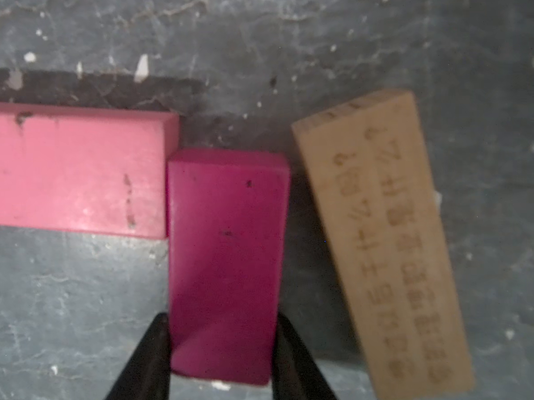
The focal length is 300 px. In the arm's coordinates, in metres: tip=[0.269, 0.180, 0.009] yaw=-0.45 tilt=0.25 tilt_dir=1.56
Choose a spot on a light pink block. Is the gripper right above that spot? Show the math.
Light pink block: at (48, 167)
Spot straight below the gripper: (226, 328)
Gap right in the image ≈ -0.043 m
Gap up in the image ≈ 0.052 m
Image right, in the arm's axes = (cos(yaw), sin(yaw)) = (cos(-0.45), sin(-0.45)) = (0.900, -0.435)
Image up, in the arm's axes = (-sin(yaw), cos(yaw)) = (0.435, 0.900)
Move = gap right × image right + gap up × image up = -0.043 × (0.900, -0.435) + 0.052 × (0.435, 0.900) = (-0.016, 0.066) m
Goal = tip + move = (0.269, 0.180) + (-0.016, 0.066) = (0.253, 0.246) m
Distance to move = √((-0.016)² + 0.066²) = 0.068 m
Lined up (within 0.02 m)? 0.068 ≥ 0.02, so no
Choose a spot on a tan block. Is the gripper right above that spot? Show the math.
Tan block: at (383, 246)
Spot straight below the gripper: (226, 328)
Gap right in the image ≈ 0.038 m
Gap up in the image ≈ 0.035 m
Image right, in the arm's axes = (cos(yaw), sin(yaw)) = (cos(-0.45), sin(-0.45)) = (0.900, -0.435)
Image up, in the arm's axes = (-sin(yaw), cos(yaw)) = (0.435, 0.900)
Move = gap right × image right + gap up × image up = 0.038 × (0.900, -0.435) + 0.035 × (0.435, 0.900) = (0.049, 0.015) m
Goal = tip + move = (0.269, 0.180) + (0.049, 0.015) = (0.318, 0.195) m
Distance to move = √(0.049² + 0.015²) = 0.051 m
Lined up (within 0.02 m)? 0.051 ≥ 0.02, so no
